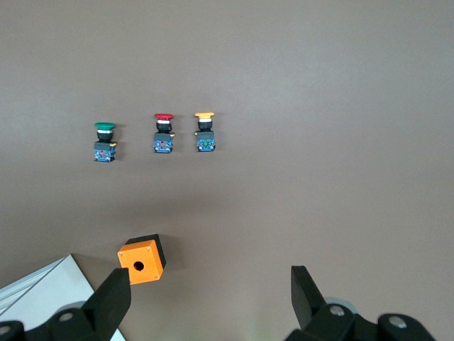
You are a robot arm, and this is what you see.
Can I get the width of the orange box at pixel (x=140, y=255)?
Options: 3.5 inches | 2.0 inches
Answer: 3.5 inches
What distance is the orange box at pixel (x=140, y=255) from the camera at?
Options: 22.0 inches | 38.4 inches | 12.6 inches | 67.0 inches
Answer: 22.0 inches
